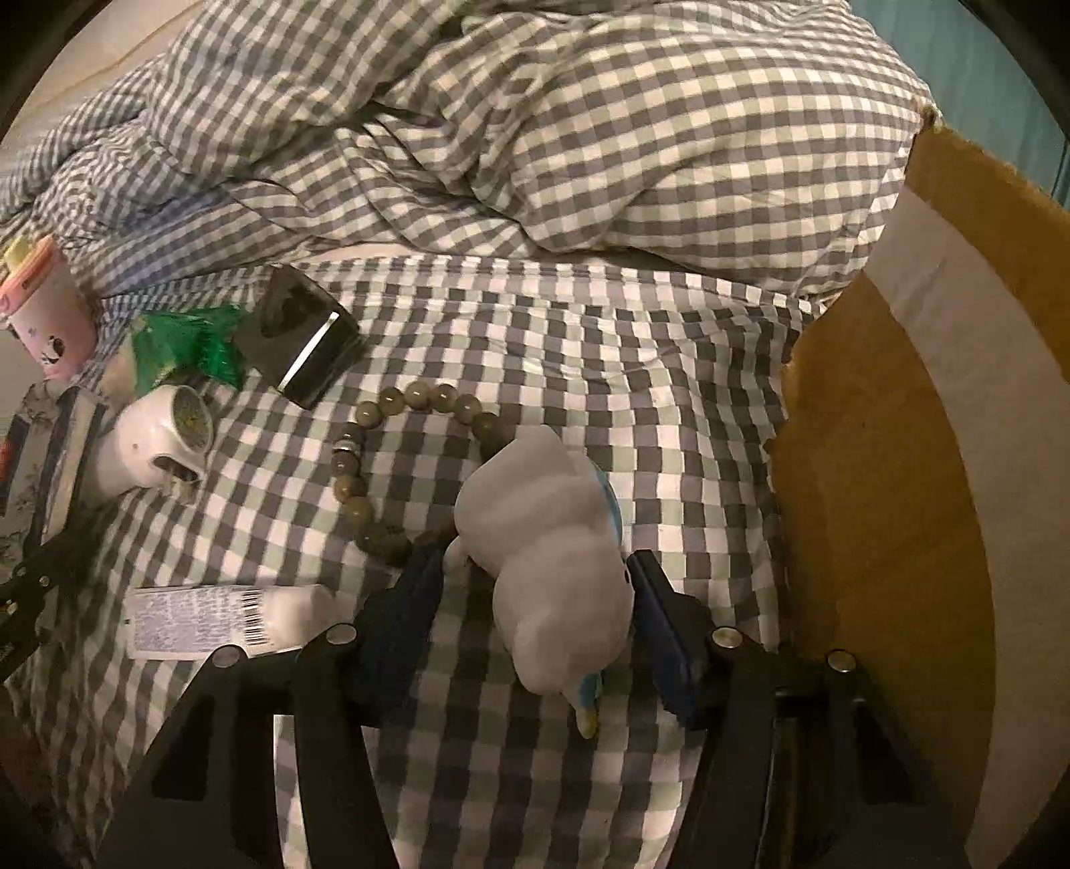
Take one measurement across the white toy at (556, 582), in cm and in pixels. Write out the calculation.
True span ≈ 3.7 cm
Edge pixels: (495, 623), (619, 541)
Span in the image = √((619 - 495)² + (623 - 541)²) = 149 px
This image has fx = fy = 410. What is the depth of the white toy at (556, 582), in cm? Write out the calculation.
Depth = focal length × true span / span in the image = 410 × 3.7 / 149 = 10.2 cm
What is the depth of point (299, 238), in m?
0.25
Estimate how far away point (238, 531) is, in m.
0.13
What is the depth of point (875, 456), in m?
0.08
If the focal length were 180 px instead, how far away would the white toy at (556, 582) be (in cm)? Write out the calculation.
Depth = focal length × true span / span in the image = 180 × 3.7 / 149 = 4.5 cm
